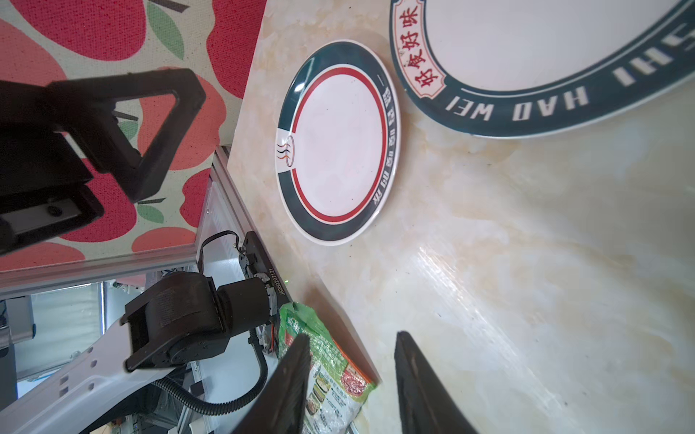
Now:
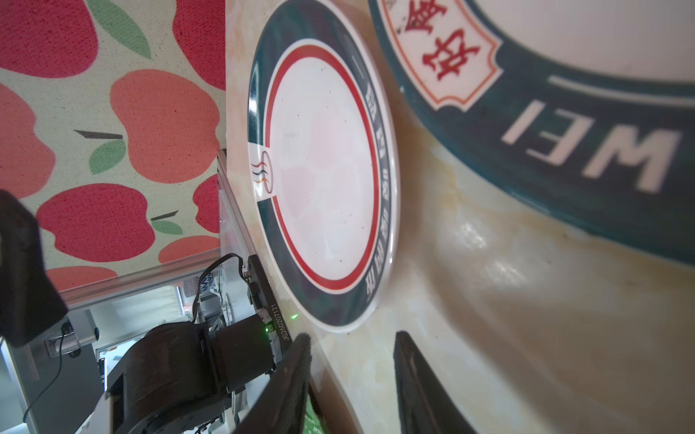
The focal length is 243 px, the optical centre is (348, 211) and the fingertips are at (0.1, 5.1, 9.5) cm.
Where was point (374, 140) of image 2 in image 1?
[386, 118]
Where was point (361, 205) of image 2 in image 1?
[370, 159]
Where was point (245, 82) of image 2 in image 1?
[272, 89]
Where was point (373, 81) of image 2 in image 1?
[390, 85]
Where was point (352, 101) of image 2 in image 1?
[372, 98]
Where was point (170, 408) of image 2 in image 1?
[195, 332]
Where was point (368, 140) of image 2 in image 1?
[381, 119]
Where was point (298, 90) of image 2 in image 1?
[329, 94]
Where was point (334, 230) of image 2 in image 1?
[348, 180]
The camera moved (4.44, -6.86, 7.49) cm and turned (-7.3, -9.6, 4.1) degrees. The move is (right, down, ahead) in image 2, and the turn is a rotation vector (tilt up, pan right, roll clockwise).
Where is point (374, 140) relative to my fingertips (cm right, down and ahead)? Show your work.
Same point in image 1: (386, 118)
Lens distortion: small, but non-square pixels can throw off triangulation
Depth by eye ≈ 9.9 cm
Right of the camera ≈ 1.1 cm
Down from the camera ≈ -2.7 cm
From the fingertips = (right, down, depth) - fingertips = (1.1, -2.7, 9.9) - (0.1, 5.1, 9.5) = (1.0, -7.8, 0.4) cm
Is that point where the fingertips would close? no
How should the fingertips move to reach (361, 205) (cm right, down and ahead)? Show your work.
Same point in image 1: (370, 159)
Lens distortion: small
Corrected for the turn = (370, 159) rotated by (7.3, 9.6, -4.1) degrees = (408, 120)
Disparity in y = 120 - 205 = -85 px
Pixels from centre = 120 - 211 = -91 px
Depth = (focal length × move down - pixels from centre × move ahead) / disparity = (243 × (-6.86) - (-91) × 7.49) / (-85) = (-1666.98 - (-681.59)) / (-85) = -985.39 / (-85) = 11.6 cm
Right of the camera = (x - centre x) × depth / focal length = (361 - 348) × 11.6 / 243 = 0.6 cm
Down from the camera = (y - centre y) × depth / focal length = (205 - 211) × 11.6 / 243 = -0.3 cm
From the fingertips = (right, down, depth) - fingertips = (0.6, -0.3, 11.6) - (0.1, 5.1, 9.5) = (0.5, -5.4, 2.1) cm
Is that point where the fingertips would close? no
